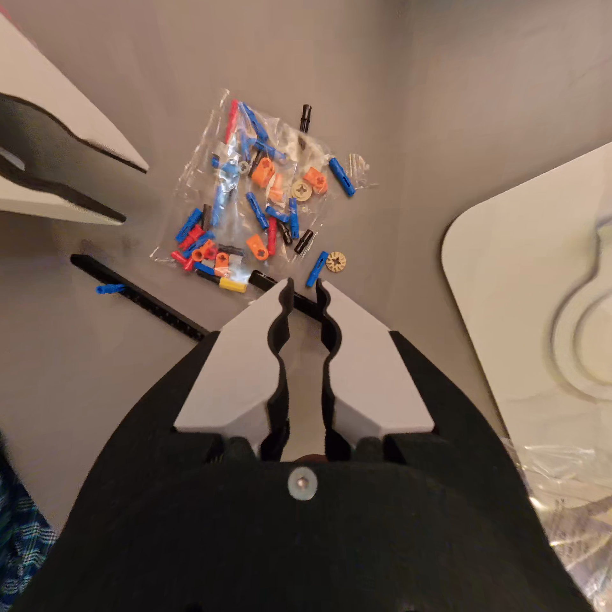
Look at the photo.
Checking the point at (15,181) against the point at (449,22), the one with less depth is the point at (15,181).
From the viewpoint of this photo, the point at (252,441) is 71 mm away.
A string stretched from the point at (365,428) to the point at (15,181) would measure 164 mm.
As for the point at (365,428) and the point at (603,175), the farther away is the point at (603,175).
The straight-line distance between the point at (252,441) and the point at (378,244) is 137 mm.
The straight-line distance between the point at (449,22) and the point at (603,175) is 127 mm.
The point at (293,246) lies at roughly 166 mm from the camera.
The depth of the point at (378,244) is 166 mm.
